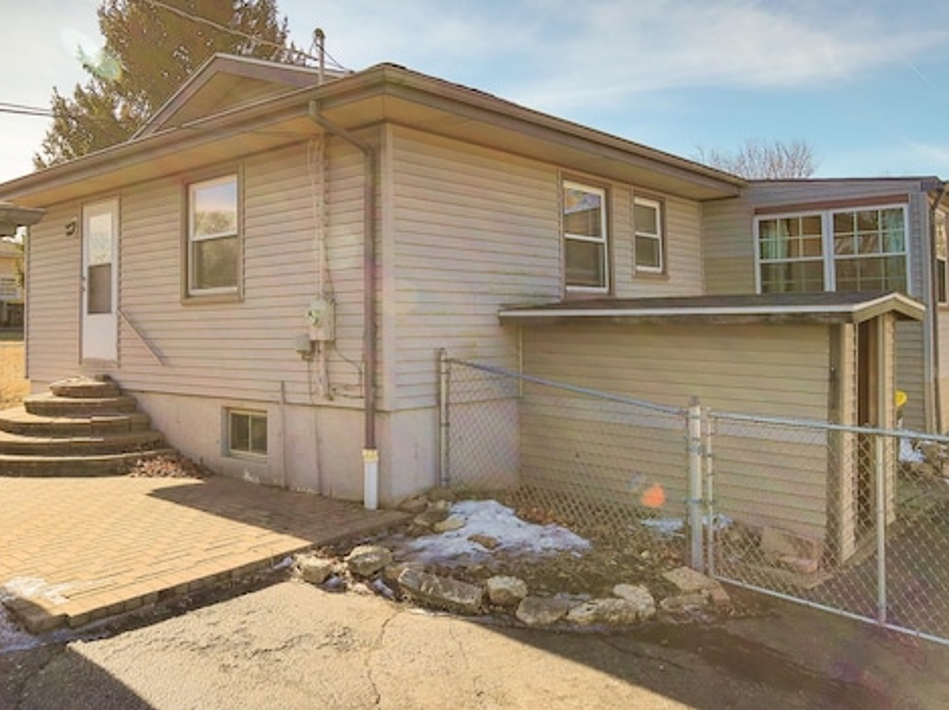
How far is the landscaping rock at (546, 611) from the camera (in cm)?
406.2
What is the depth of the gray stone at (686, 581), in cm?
447.7
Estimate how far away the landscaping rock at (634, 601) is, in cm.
418.0
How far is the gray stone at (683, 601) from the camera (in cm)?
424.2
